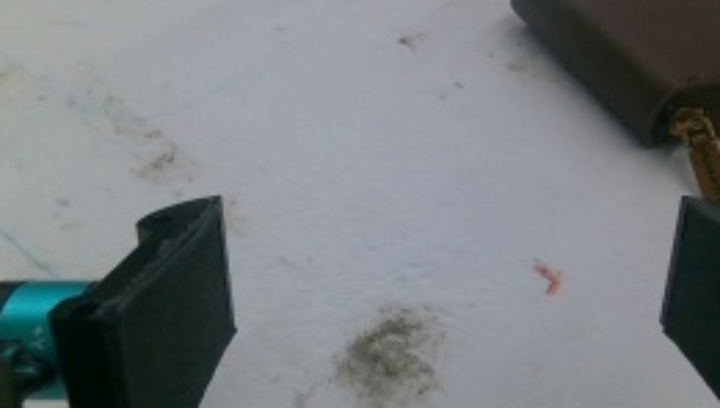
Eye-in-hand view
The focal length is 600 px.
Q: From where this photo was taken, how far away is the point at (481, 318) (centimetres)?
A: 16.5 centimetres
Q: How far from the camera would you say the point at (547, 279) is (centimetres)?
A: 17.5 centimetres
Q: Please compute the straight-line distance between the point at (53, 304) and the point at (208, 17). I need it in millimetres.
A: 243 millimetres
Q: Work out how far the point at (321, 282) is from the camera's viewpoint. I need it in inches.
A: 6.9 inches
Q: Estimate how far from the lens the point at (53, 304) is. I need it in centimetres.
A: 8.0 centimetres
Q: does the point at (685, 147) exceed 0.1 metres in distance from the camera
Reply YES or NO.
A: YES
